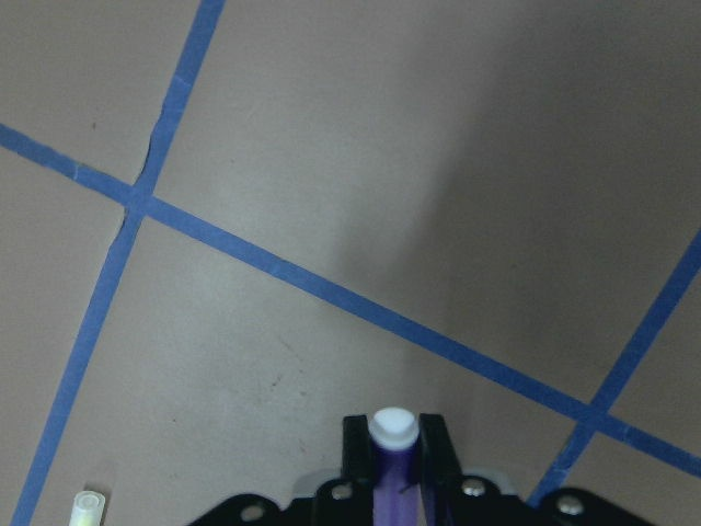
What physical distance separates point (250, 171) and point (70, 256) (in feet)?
0.33

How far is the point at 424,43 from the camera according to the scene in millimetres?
217

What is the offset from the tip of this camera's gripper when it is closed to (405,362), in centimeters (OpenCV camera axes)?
(1.3, -1.0, 8.9)

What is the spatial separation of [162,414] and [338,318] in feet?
0.35

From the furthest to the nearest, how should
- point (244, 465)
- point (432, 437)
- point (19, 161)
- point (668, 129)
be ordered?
point (244, 465)
point (19, 161)
point (668, 129)
point (432, 437)

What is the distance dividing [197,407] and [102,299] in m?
0.07

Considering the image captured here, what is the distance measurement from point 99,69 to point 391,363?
0.19 m

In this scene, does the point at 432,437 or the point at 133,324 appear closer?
the point at 432,437

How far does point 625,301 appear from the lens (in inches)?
9.29

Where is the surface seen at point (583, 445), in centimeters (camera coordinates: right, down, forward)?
(11.5, 9.0, 25.3)

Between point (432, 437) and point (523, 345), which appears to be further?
point (523, 345)

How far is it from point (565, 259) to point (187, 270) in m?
0.18

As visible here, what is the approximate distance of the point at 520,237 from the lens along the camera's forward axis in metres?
0.23

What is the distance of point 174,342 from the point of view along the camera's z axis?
0.26 m

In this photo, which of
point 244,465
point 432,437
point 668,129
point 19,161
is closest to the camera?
point 432,437

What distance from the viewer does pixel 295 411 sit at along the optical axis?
259 millimetres

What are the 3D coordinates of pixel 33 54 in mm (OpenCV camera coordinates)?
(-145, -95, 229)

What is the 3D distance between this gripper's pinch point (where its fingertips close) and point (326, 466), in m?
0.12

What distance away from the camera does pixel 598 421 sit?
250 mm

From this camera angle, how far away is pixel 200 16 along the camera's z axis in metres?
0.22

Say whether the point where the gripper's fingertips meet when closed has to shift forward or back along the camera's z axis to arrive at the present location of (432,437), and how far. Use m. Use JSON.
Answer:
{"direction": "back", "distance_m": 0.021}

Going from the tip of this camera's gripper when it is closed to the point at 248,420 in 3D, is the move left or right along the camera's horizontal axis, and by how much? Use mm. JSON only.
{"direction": "left", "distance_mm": 67}

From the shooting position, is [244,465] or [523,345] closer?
[523,345]

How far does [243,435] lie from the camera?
264 mm

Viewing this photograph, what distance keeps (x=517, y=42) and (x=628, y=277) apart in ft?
0.38

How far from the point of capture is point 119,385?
0.860ft

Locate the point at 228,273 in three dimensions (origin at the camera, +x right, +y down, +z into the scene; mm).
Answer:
(-60, 4, 245)
